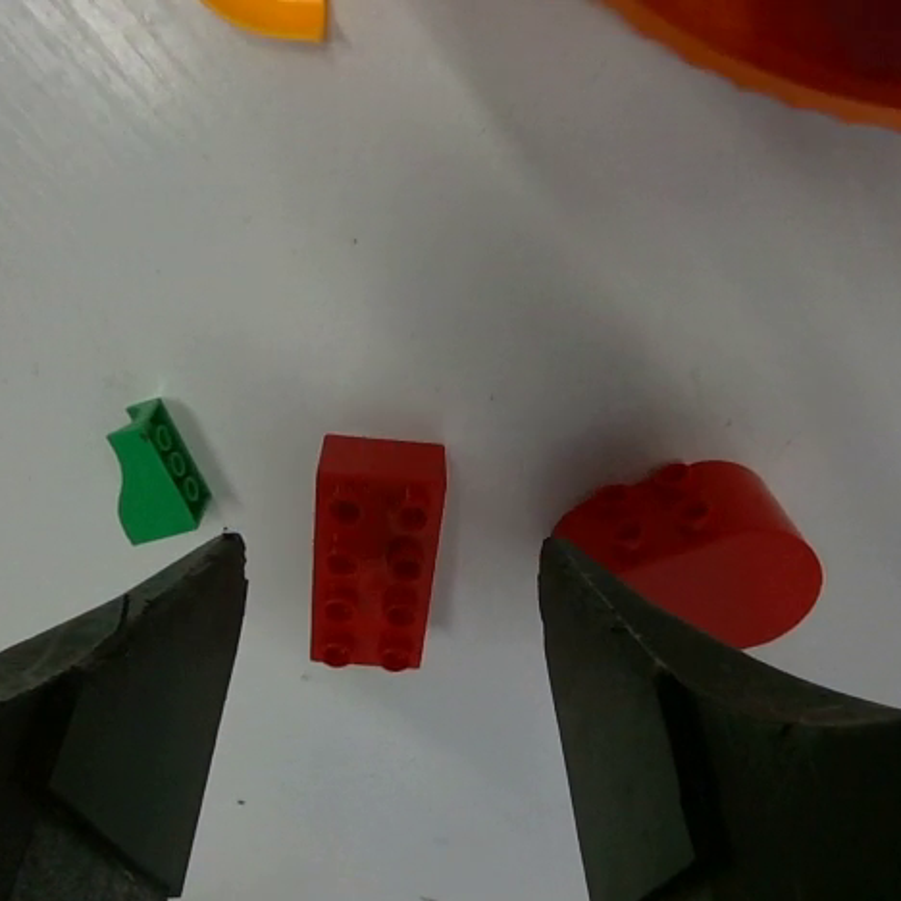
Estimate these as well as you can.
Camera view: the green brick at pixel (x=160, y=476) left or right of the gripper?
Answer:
Left.
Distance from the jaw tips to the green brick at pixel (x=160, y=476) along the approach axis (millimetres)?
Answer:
Approximately 35 mm.
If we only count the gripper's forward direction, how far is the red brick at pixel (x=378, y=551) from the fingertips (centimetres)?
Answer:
Approximately 2.4 cm.
